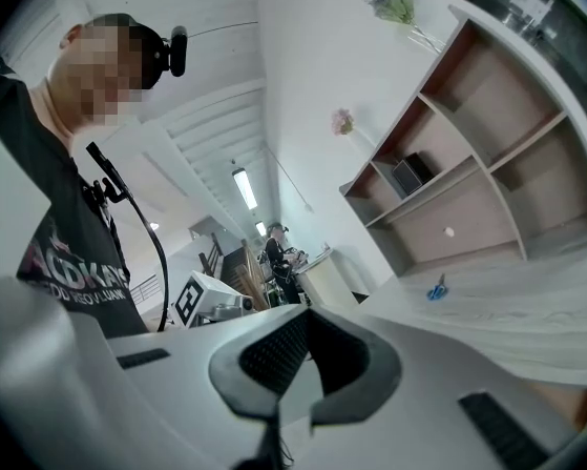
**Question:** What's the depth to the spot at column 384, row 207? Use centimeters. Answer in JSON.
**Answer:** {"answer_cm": 71.7}

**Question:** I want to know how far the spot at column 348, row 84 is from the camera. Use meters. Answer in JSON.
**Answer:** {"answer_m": 0.523}

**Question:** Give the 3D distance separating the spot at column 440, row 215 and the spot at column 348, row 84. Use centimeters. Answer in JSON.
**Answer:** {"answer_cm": 69.8}

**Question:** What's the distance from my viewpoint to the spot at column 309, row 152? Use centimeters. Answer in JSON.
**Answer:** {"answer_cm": 121.5}

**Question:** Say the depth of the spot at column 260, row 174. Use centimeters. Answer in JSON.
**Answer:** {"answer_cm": 284.5}

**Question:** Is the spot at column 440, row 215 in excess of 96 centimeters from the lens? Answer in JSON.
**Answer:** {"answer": false}

